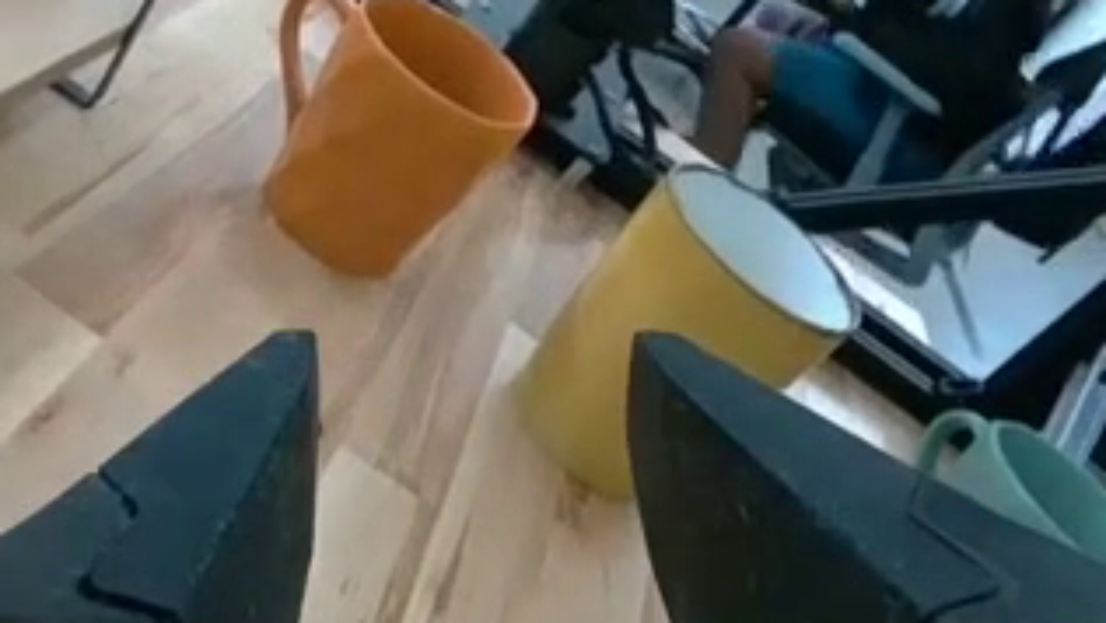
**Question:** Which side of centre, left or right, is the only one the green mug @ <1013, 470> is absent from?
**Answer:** Left

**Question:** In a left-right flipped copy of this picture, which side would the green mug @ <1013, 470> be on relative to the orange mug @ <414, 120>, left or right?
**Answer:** Left

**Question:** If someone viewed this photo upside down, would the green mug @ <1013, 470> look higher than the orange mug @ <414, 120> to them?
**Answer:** Yes

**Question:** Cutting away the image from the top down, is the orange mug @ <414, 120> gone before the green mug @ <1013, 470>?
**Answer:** Yes

